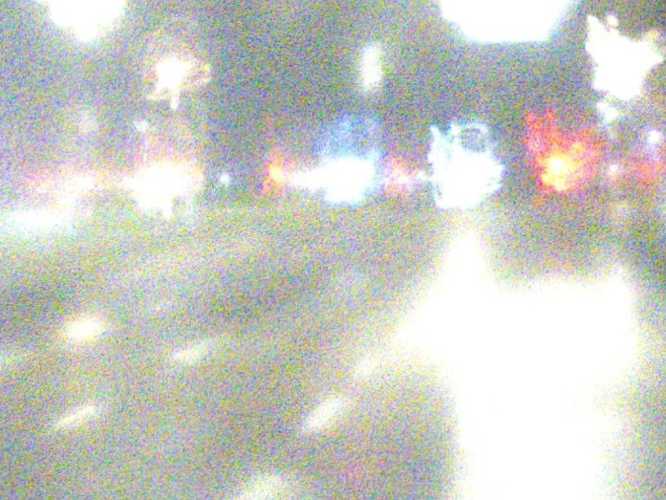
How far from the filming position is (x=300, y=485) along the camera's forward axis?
53.4ft

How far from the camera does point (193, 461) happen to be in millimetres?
17607

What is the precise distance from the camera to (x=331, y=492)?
15970 mm

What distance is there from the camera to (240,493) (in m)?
16.3

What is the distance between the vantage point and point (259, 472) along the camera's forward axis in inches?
687
